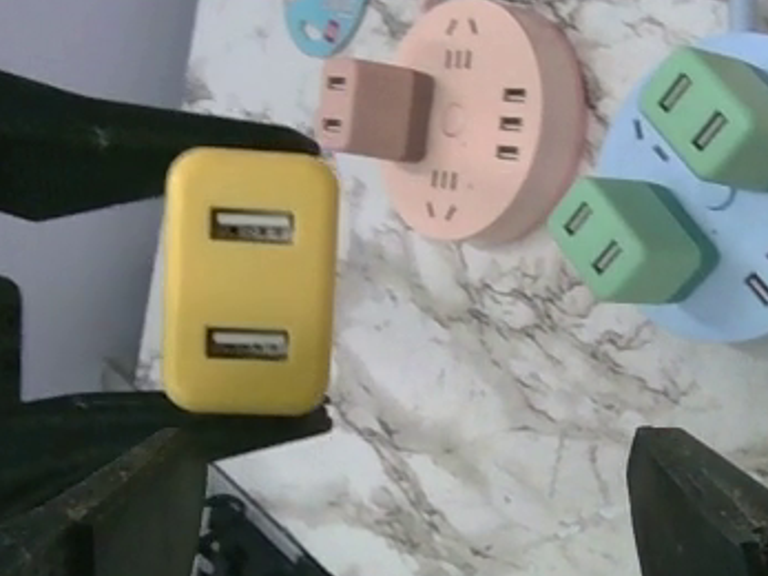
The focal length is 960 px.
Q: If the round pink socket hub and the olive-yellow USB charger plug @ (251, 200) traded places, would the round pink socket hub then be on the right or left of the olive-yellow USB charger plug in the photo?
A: left
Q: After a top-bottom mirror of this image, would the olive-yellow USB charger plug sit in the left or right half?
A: left
